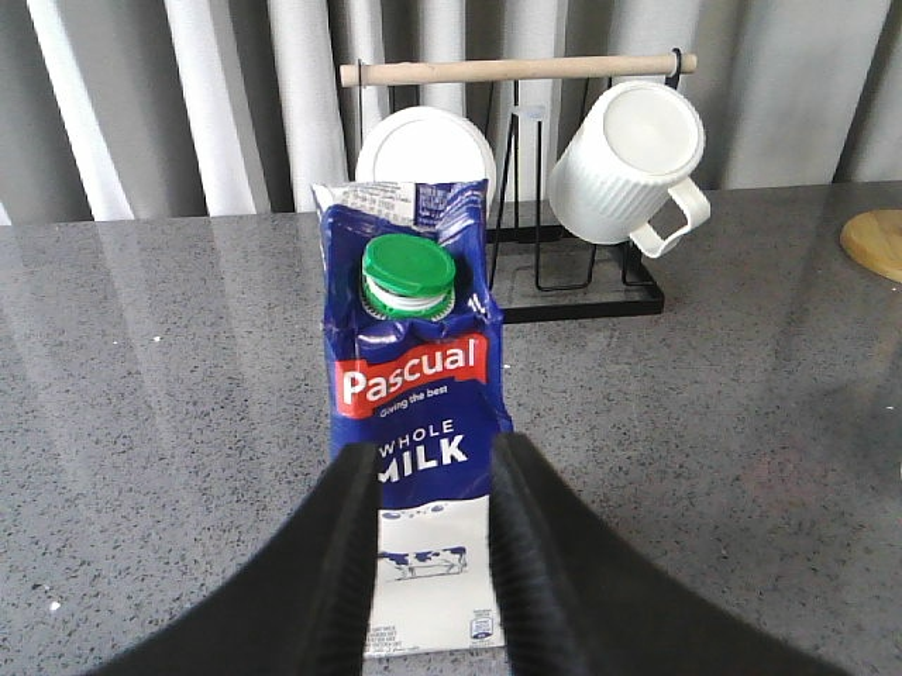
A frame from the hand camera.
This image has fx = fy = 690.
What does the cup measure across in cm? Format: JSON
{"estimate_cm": 9.9}
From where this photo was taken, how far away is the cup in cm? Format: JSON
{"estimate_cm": 42.8}
